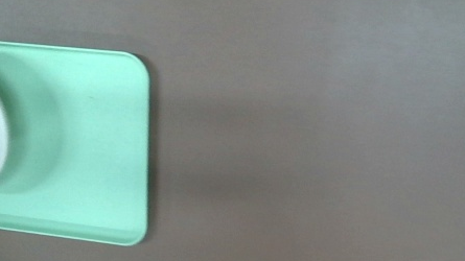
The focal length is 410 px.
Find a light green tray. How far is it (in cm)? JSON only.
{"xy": [72, 182], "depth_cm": 56.4}
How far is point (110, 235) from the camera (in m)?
0.579
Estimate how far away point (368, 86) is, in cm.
48.8
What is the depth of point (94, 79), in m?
0.523
